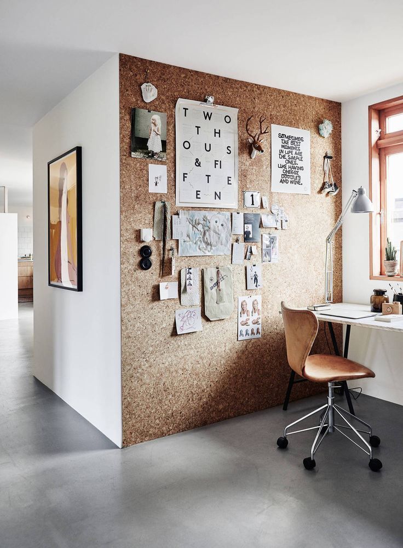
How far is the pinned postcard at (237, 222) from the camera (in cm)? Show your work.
Edges: (237, 212), (237, 235)
Actual size ≈ 17.4 cm
Apparent size = 235 − 212 = 23 px
Focal length ≈ 450 px
Distance = focal length × actual size / apparent size = 450 × 17.4 / 23 = 340.4 cm
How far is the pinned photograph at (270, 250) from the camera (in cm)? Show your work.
Edges: (269, 233), (270, 263)
Actual size ≈ 23.7 cm
Apparent size = √((270 − 269)² + (263 − 233)²) = 30 px
Distance = focal length × actual size / apparent size = 450 × 23.7 / 30 = 355.5 cm
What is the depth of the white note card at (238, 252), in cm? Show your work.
Edges: (239, 242), (237, 264)
Actual size ≈ 16.6 cm
Apparent size = √((239 − 237)² + (264 − 242)²) = 22 px
Distance = focal length × actual size / apparent size = 450 × 16.6 / 22 = 339.5 cm
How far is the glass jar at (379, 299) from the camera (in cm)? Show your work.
Edges: (379, 288), (379, 312)
Actual size ≈ 18.4 cm
Apparent size = 312 − 288 = 24 px
Distance = focal length × actual size / apparent size = 450 × 18.4 / 24 = 345.0 cm
